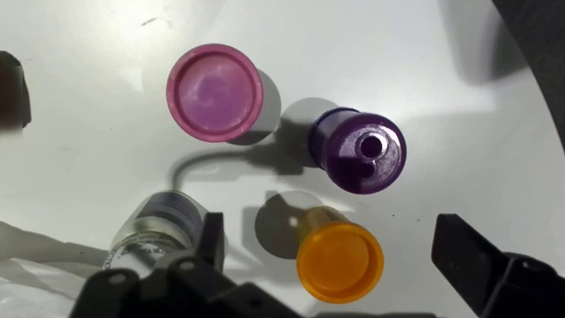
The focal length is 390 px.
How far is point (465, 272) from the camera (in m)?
0.136
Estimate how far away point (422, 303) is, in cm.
30.5
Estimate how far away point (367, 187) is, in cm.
21.9
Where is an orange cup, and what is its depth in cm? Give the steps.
Pixel: (340, 262)
Edge pixels: (312, 296), (355, 223)
Span in pixels = sqrt((355 - 312)**2 + (296 - 223)**2) = 85 px
Physical span ~ 5.1 cm
Distance from the camera = focal length * physical span / span in pixels = 390 * 5.1 / 85 = 23.4 cm
